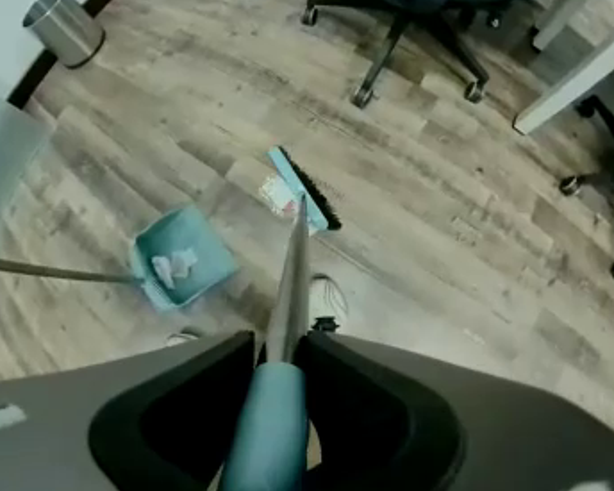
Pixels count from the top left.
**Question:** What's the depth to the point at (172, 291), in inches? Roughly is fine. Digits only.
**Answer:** 27

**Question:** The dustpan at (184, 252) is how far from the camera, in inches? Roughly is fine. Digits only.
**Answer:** 28

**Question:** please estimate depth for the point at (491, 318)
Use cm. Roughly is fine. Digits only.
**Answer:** 70

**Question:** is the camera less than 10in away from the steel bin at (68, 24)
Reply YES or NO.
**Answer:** NO

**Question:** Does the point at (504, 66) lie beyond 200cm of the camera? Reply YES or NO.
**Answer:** NO

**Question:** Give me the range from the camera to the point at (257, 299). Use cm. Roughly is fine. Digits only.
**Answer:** 71

